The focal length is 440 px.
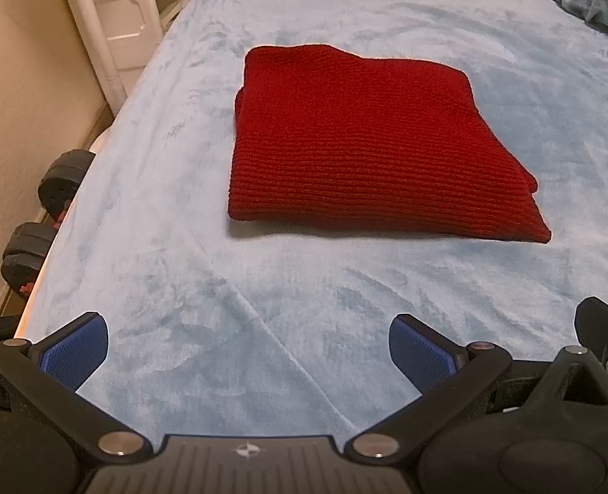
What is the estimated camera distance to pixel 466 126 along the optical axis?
1.365 ft

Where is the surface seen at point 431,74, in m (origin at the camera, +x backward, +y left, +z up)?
(-0.455, -0.151, 0.193)

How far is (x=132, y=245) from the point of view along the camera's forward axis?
1.315 feet

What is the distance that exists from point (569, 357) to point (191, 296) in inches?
12.54

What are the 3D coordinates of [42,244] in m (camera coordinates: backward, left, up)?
(-0.736, 0.505, -0.002)

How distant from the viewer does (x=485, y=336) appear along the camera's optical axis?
341 mm

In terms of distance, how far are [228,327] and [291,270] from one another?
0.249 ft

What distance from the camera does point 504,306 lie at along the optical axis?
356 millimetres

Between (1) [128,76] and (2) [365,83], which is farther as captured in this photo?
(1) [128,76]

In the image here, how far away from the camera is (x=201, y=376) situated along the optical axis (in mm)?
320

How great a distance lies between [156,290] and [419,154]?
26.5 centimetres

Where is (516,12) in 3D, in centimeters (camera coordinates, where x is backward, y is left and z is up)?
(-72.6, -45.9, 46.7)

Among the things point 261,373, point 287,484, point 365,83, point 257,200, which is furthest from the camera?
point 365,83

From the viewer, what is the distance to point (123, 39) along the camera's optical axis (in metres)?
0.997

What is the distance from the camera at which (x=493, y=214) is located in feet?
1.252

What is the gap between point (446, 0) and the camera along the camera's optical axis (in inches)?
29.28

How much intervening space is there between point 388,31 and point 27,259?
2.586 ft

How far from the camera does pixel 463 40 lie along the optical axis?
25.01 inches

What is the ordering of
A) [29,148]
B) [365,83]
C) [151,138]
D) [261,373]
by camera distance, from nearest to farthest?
[261,373]
[365,83]
[151,138]
[29,148]

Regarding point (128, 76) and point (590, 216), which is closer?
point (590, 216)

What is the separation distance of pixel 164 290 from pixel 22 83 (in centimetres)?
79.1

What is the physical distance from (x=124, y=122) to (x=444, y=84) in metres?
0.410

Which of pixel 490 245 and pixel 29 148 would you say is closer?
pixel 490 245
